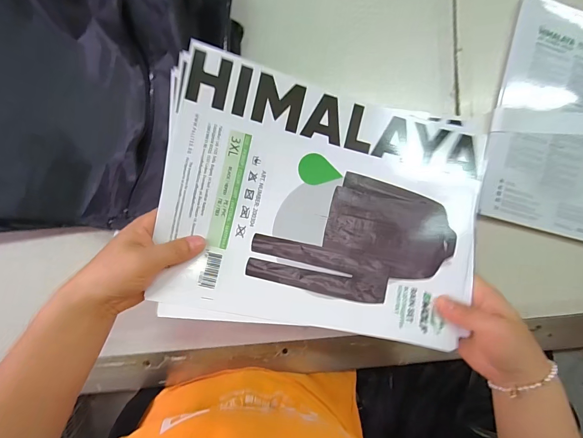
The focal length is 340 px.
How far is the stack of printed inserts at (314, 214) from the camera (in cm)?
30.5
